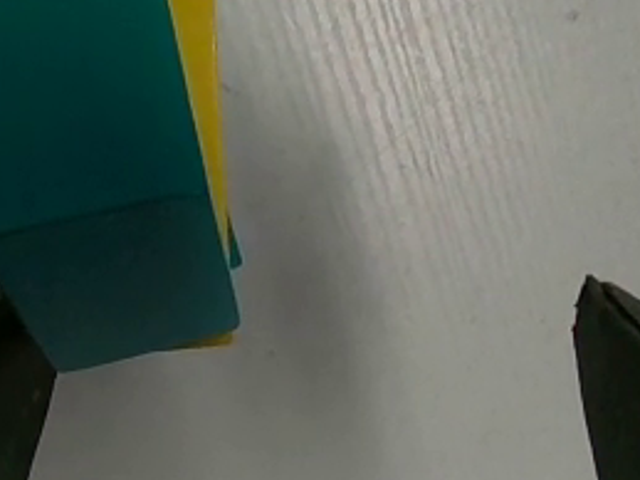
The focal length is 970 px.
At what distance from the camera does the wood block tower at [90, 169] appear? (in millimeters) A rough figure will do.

105

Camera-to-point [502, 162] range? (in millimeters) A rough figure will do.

236

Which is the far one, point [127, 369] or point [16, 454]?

point [127, 369]

